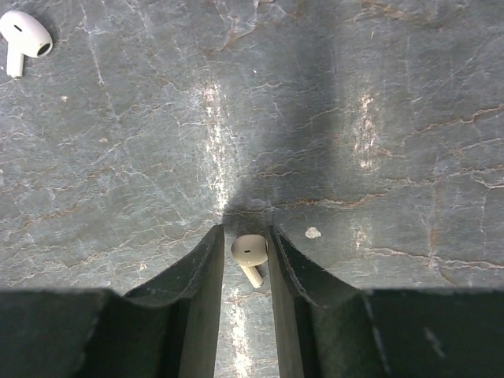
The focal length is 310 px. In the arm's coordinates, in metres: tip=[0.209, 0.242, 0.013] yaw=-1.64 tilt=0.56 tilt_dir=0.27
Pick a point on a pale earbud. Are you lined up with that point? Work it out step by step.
Pale earbud: at (249, 248)
Where the gripper would land: (246, 232)
Error right in the picture ≈ 0.001 m
Error up in the picture ≈ -0.007 m
Picture right, in the arm's axes = (cos(yaw), sin(yaw)) = (cos(-1.64), sin(-1.64)) = (-0.069, -0.998)
Picture up, in the arm's axes = (-sin(yaw), cos(yaw)) = (0.998, -0.069)
Move = error right × picture right + error up × picture up = 0.001 × (-0.069, -0.998) + (-0.007) × (0.998, -0.069) = (-0.007, -0.001) m
New position = tip + move = (0.209, 0.242) + (-0.007, -0.001) = (0.202, 0.241) m
Distance to move = √((-0.007)² + (-0.001)²) = 0.007 m
Lined up (within 0.02 m)? 0.007 < 0.02, so yes
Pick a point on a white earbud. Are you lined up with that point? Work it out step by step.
White earbud: at (25, 35)
Where the gripper would land: (246, 232)
Error right in the picture ≈ -0.093 m
Error up in the picture ≈ 0.089 m
Picture right, in the arm's axes = (cos(yaw), sin(yaw)) = (cos(-1.64), sin(-1.64)) = (-0.069, -0.998)
Picture up, in the arm's axes = (-sin(yaw), cos(yaw)) = (0.998, -0.069)
Move = error right × picture right + error up × picture up = -0.093 × (-0.069, -0.998) + 0.089 × (0.998, -0.069) = (0.095, 0.087) m
New position = tip + move = (0.209, 0.242) + (0.095, 0.087) = (0.304, 0.329) m
Distance to move = √(0.095² + 0.087²) = 0.129 m
Lined up (within 0.02 m)? 0.129 ≥ 0.02, so no
